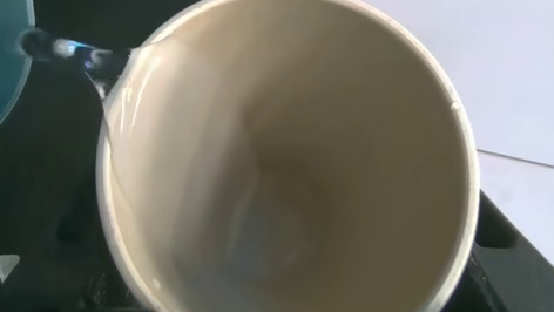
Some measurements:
* **nearest pick (point x=411, y=201, point x=39, y=293):** point x=39, y=293
* **point x=383, y=107 distance from viewpoint:** 9.9 centimetres
* **foreground pick, point x=277, y=47 vs point x=414, y=32:** point x=277, y=47
* **point x=240, y=21 to point x=414, y=32 dist:** 35.0 centimetres
* **camera-to-point x=147, y=54 distance:** 7.4 centimetres
* **depth to point x=240, y=21:** 8.6 centimetres
* **point-to-point distance point x=383, y=107–point x=411, y=201:** 2.4 centimetres
